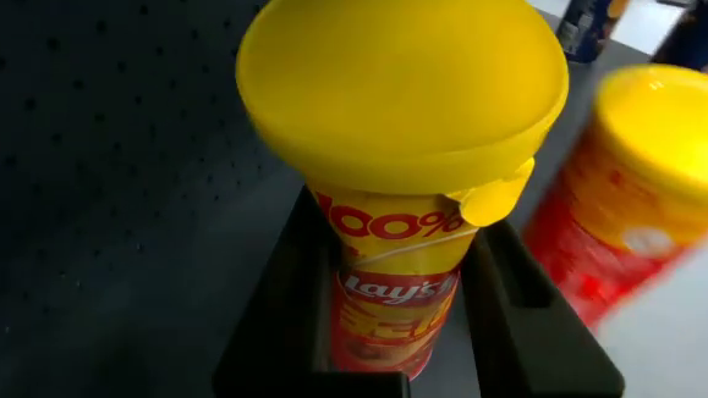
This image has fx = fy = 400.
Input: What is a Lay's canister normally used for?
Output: Holding potato chips
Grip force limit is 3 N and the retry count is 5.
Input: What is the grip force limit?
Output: 3 N
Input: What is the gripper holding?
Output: The gripper is holding a yellow and red Lay's canister.
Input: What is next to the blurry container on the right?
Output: A Lay's canister with a yellow lid is next to it.
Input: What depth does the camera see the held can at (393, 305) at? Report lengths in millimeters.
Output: About 106 millimetres.
